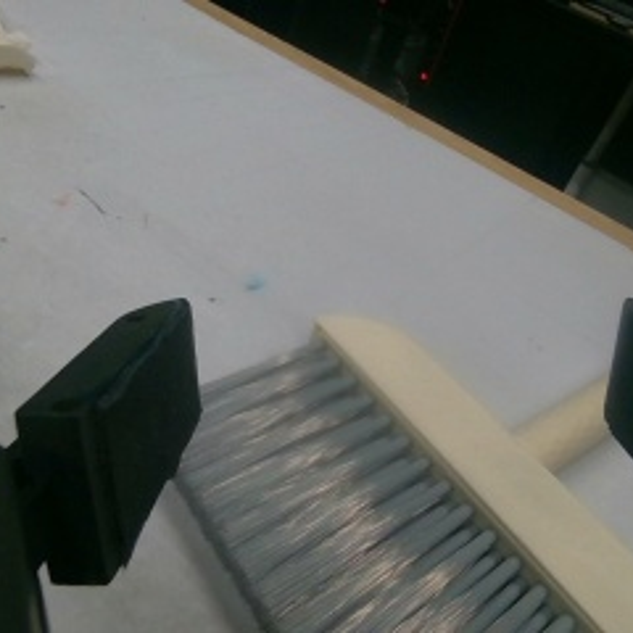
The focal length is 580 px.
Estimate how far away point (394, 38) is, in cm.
181.4
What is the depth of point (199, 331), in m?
0.220
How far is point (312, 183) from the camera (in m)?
0.343
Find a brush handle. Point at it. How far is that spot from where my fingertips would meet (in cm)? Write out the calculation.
Where the fingertips would meet: pixel (403, 349), depth ≈ 11.2 cm
Brush handle: pixel (557, 436), depth ≈ 23.4 cm
Forward = object depth - fingertip depth = 23.4 - 11.2 = 12.2 cm
Right of the fingertips ≈ 7.3 cm
Down from the fingertips ≈ 4.3 cm
Straight-line distance = sqrt(forward^2 + right^2 + down^2) = sqrt(12.2^2 + 7.3^2 + 4.3^2) = 14.9 cm
